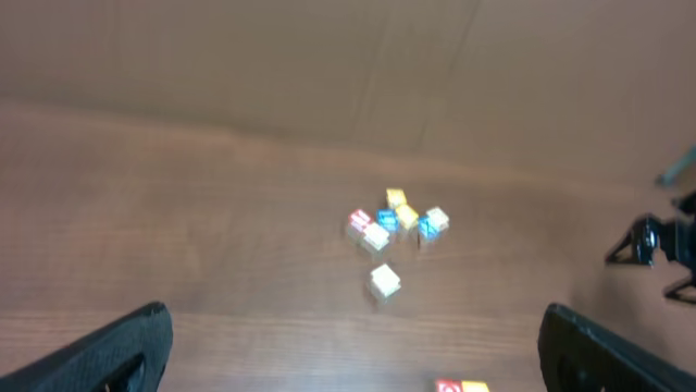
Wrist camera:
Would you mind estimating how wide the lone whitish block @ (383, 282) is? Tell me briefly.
Roughly 4.1 cm.
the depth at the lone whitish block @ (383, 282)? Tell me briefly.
Depth: 45.5 cm.
